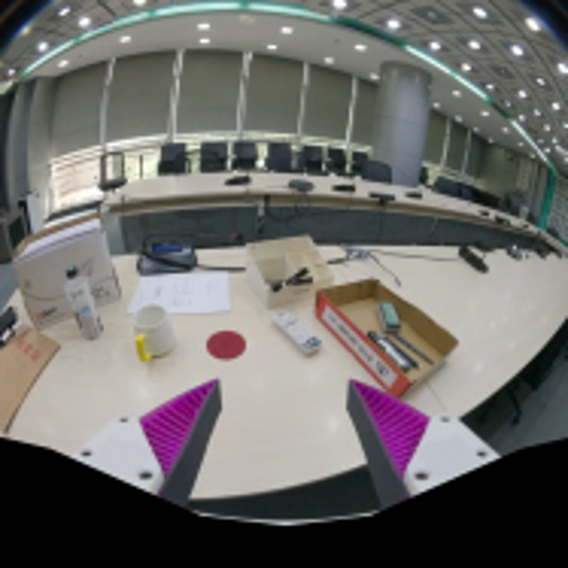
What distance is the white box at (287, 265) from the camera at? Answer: 0.786 meters
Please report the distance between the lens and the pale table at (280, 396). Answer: 0.485 meters
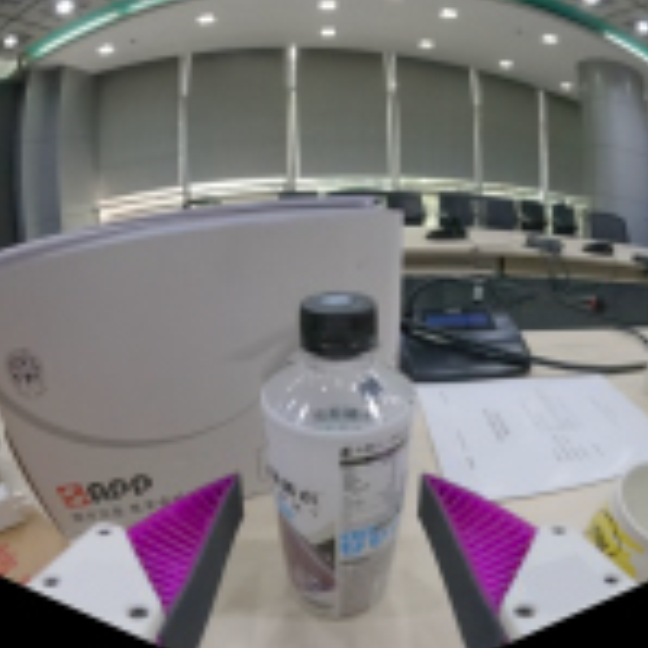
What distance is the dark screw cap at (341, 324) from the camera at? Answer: 0.137 meters
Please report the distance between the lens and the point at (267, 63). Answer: 3.982 meters
